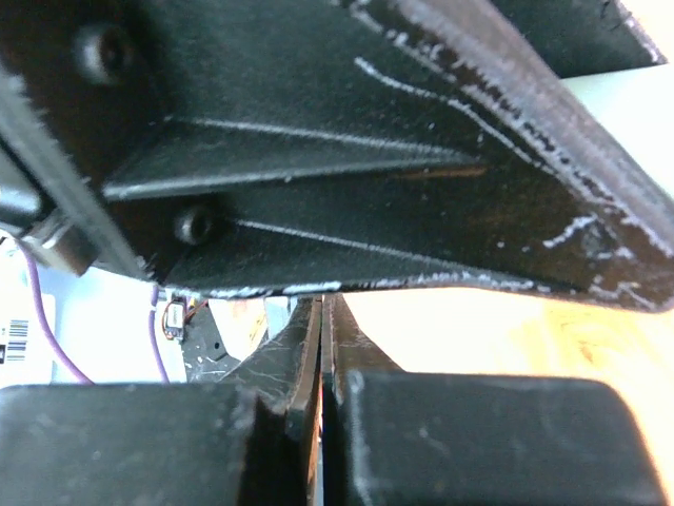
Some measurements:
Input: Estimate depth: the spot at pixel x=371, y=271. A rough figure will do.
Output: 7 centimeters
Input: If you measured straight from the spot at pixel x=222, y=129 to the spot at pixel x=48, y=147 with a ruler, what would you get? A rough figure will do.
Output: 2 centimeters
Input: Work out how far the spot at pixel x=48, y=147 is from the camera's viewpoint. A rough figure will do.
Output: 5 centimeters
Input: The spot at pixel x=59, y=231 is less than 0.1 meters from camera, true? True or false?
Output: True
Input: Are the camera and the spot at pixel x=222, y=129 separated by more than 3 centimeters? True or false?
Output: True
